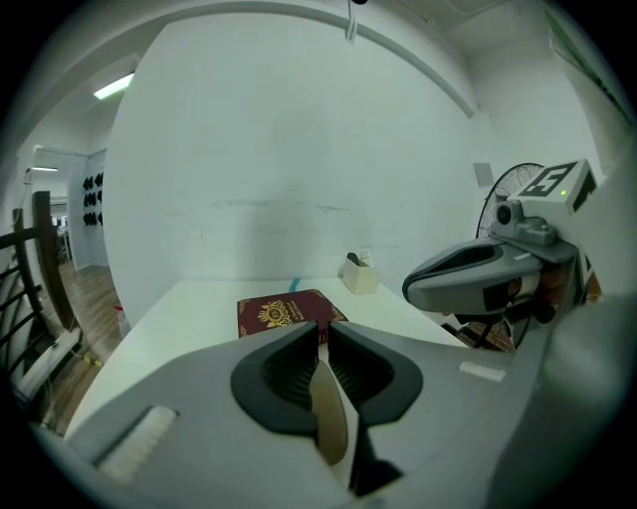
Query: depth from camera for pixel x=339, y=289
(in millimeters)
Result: 526
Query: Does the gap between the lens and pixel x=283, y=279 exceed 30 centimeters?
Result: yes
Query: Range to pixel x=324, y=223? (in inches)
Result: 21.8
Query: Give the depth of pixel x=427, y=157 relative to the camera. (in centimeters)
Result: 62.7
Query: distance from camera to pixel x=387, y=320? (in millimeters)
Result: 375
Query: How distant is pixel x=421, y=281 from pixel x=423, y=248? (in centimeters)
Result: 83.6
